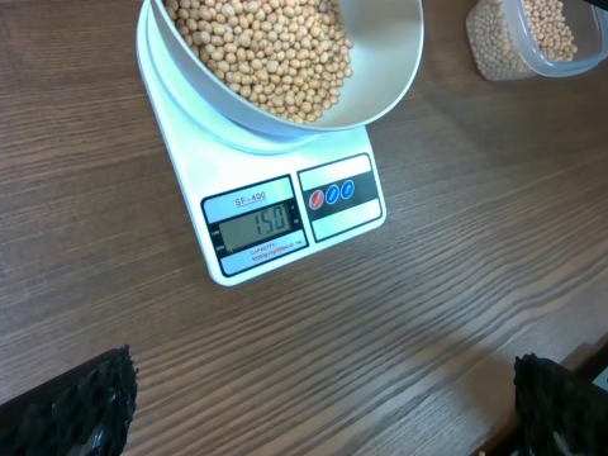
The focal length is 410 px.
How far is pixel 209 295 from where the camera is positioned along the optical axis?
0.289m

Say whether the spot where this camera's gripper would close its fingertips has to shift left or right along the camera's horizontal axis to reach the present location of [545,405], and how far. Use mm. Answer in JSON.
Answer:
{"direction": "right", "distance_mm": 45}

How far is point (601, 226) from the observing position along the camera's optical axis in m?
0.502

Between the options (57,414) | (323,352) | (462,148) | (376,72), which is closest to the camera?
(57,414)

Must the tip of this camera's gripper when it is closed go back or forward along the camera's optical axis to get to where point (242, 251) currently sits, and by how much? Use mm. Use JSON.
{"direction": "forward", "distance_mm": 189}

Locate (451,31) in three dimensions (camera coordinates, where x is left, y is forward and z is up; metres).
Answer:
(-0.154, 0.415, 0.205)

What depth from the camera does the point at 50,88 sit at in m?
0.260

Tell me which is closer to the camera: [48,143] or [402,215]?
[48,143]

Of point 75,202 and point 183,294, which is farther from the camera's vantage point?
point 183,294

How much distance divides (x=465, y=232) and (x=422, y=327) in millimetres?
106

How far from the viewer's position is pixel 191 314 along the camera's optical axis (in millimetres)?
283

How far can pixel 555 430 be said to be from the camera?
0.080 metres

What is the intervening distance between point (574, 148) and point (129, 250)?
20.29 inches

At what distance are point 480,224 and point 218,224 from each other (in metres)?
0.270

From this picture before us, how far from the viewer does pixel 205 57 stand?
24.6 cm

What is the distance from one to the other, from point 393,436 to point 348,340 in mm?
95

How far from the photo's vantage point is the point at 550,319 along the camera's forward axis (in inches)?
17.42

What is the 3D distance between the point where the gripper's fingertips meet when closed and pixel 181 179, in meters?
0.203

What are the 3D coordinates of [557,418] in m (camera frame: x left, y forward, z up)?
(-0.052, 0.079, -0.039)

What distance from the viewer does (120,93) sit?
0.277 m

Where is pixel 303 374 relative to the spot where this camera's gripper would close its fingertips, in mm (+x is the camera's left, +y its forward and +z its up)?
(6, 217, -77)

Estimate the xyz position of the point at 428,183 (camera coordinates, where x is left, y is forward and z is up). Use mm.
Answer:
(-119, 383, 43)

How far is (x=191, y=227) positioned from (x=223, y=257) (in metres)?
0.032

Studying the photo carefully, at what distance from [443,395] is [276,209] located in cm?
23.5

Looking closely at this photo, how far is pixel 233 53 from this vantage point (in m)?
0.249

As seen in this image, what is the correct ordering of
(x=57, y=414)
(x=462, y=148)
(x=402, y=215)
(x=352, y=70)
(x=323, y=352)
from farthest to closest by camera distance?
1. (x=462, y=148)
2. (x=402, y=215)
3. (x=323, y=352)
4. (x=352, y=70)
5. (x=57, y=414)

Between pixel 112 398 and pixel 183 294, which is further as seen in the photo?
pixel 183 294
